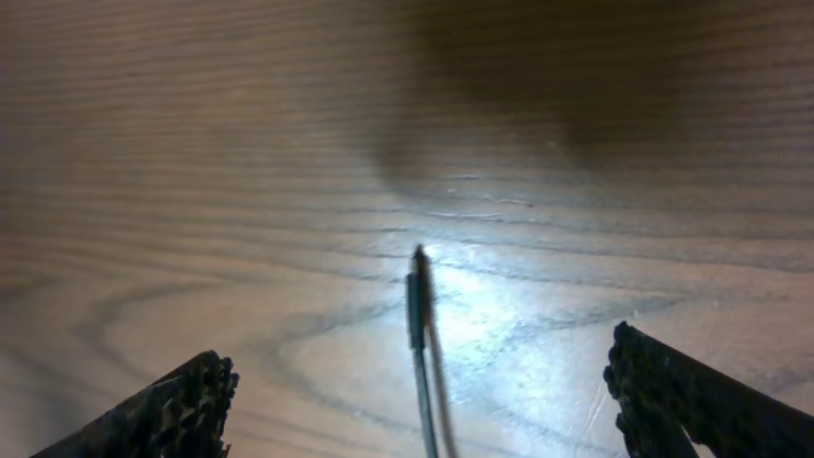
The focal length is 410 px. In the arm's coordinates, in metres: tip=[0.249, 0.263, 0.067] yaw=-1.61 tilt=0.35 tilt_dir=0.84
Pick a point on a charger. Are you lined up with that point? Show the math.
Charger: at (419, 291)
Spot straight below the gripper: (453, 277)
Offset right in the image ≈ -0.014 m
Offset up in the image ≈ -0.008 m
Image right, in the arm's axes = (cos(yaw), sin(yaw)) = (cos(-1.61), sin(-1.61)) = (-0.039, -0.999)
Image up, in the arm's axes = (-sin(yaw), cos(yaw)) = (0.999, -0.039)
Move = offset right · image right + offset up · image up = -0.014 · (-0.039, -0.999) + (-0.008) · (0.999, -0.039) = (-0.007, 0.014) m
New position = tip + move = (0.249, 0.263) + (-0.007, 0.014) = (0.242, 0.277) m
Length of the move = √((-0.007)² + 0.014²) = 0.016 m
Lined up (within 0.02 m)? 0.016 < 0.02, so yes
